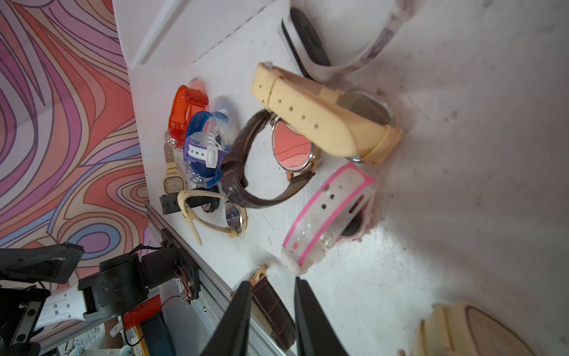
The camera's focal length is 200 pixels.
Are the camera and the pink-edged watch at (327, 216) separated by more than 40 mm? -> yes
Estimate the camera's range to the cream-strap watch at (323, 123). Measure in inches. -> 3.3 in
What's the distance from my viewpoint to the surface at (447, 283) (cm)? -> 9.8 cm
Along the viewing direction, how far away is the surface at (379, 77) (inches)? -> 4.1 in
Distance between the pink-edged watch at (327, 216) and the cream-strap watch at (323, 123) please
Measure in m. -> 0.041 m
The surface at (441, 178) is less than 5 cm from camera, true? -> no
